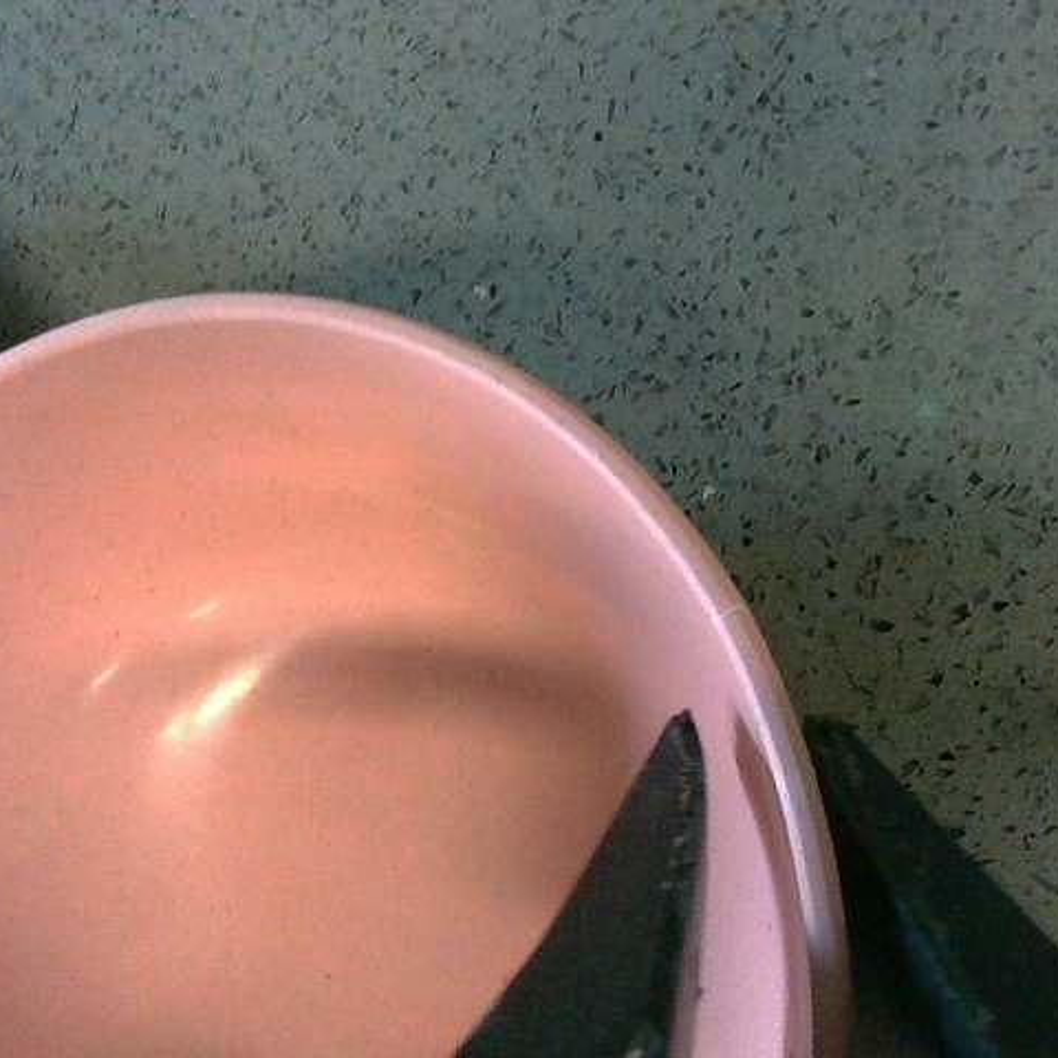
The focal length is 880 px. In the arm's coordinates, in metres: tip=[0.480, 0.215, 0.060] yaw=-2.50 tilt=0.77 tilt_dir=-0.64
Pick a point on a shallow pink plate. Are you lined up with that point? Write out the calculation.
Shallow pink plate: at (327, 633)
Where the gripper would land if lowered vertically: (718, 736)
Error right in the picture ≈ -0.065 m
Error up in the picture ≈ 0.013 m
Picture right, in the arm's axes = (cos(yaw), sin(yaw)) = (cos(-2.50), sin(-2.50)) = (-0.801, -0.598)
Picture up, in the arm's axes = (-sin(yaw), cos(yaw)) = (0.598, -0.801)
Move = error right × picture right + error up × picture up = -0.065 × (-0.801, -0.598) + 0.013 × (0.598, -0.801) = (0.060, 0.028) m
Target = tip + move = (0.480, 0.215) + (0.060, 0.028) = (0.540, 0.243) m
Length of the move = √(0.060² + 0.028²) = 0.066 m
Lined up (within 0.02 m)? 0.066 ≥ 0.02, so no
